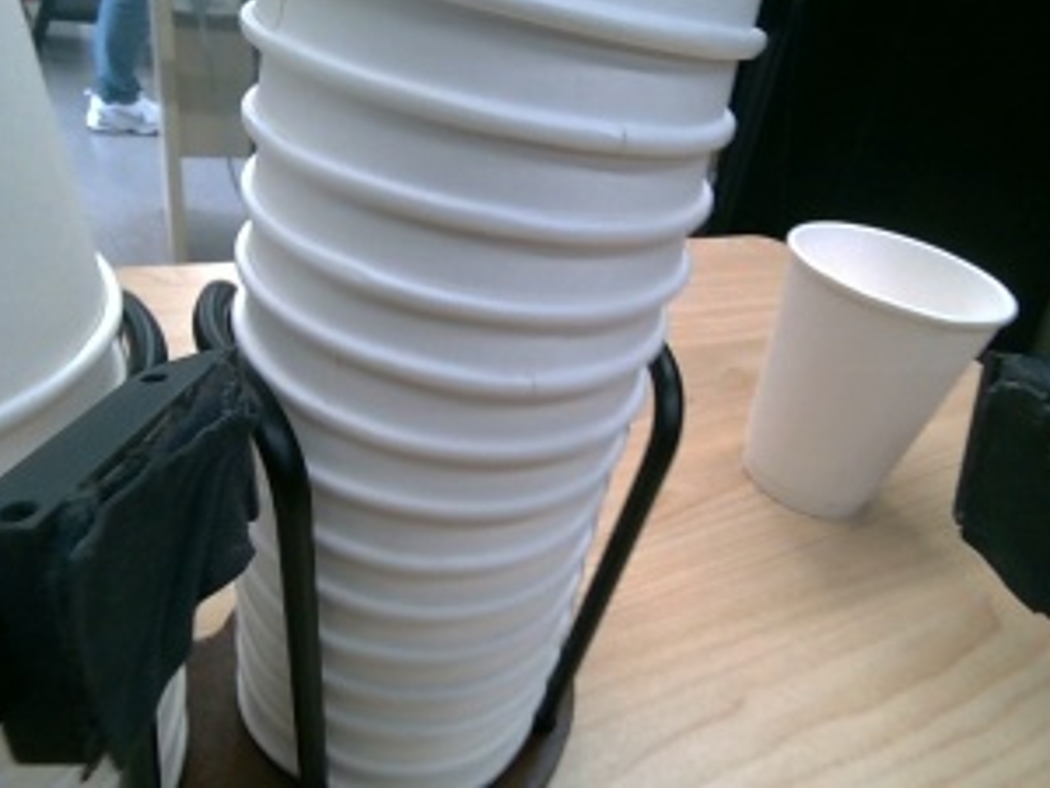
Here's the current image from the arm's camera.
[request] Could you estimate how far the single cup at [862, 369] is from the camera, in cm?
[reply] 29.1
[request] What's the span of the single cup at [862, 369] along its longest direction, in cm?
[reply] 12.4
